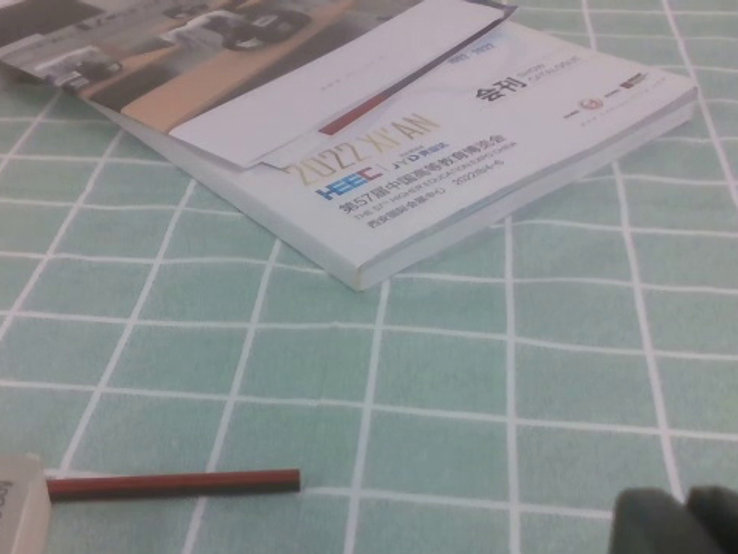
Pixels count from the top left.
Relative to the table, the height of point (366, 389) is 0 cm.
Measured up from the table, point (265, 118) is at 2 cm.
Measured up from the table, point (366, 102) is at 2 cm.
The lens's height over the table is 22 cm.
